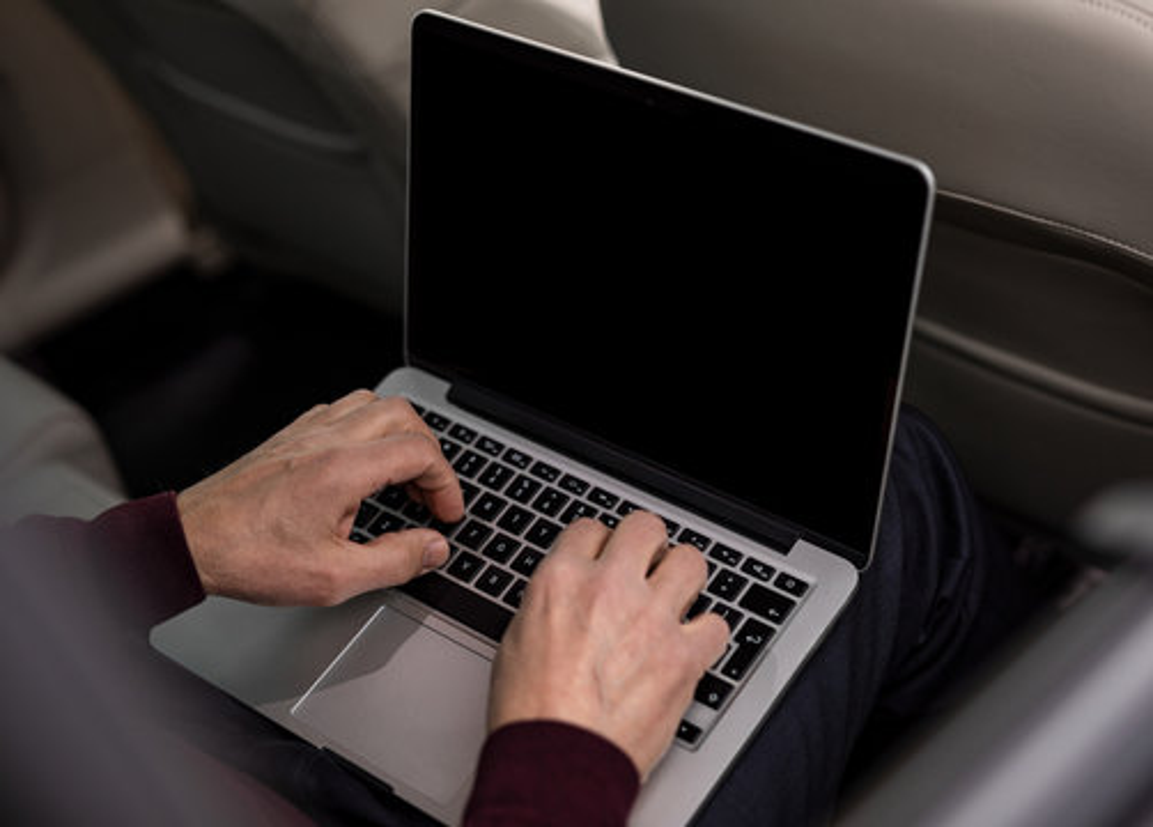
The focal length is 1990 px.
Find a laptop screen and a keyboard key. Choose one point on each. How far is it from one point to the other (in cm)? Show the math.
Laptop screen: pixel (664, 274), depth ≈ 107.7 cm
Keyboard key: pixel (460, 605), depth ≈ 111.0 cm
Offset in the image plane ≈ 21.4 cm
Depth offset = 111.0 − 107.7 = 3.3 cm
Straight-line distance = √(offset in the image plane² + depth offset²) = √(21.4² + 3.3²) = 21.7 cm
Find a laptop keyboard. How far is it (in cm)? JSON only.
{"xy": [527, 538], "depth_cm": 113.0}
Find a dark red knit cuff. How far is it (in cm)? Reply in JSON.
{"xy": [148, 559], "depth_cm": 106.4}
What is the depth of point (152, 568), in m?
1.064
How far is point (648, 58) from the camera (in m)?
1.248
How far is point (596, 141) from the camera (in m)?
1.063
